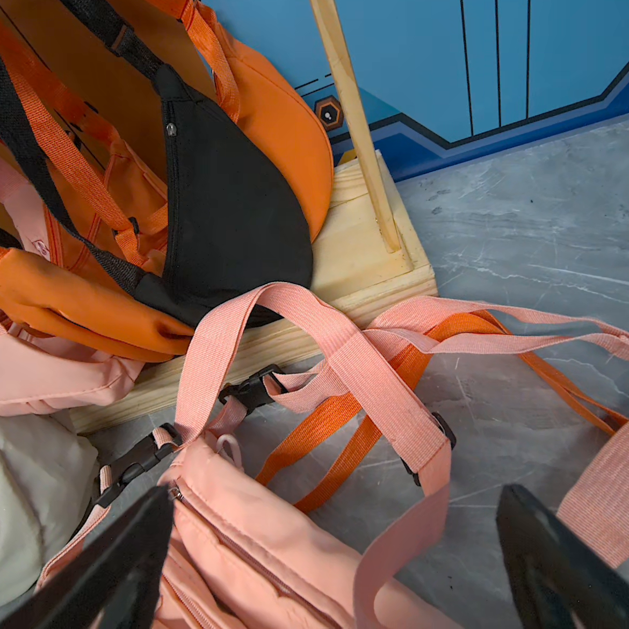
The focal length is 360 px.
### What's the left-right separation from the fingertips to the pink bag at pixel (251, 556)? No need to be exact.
Just about 5 centimeters left.

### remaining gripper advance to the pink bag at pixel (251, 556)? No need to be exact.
7 centimeters forward.

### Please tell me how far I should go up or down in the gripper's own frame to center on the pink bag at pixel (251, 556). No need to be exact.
Move 14 centimeters down.

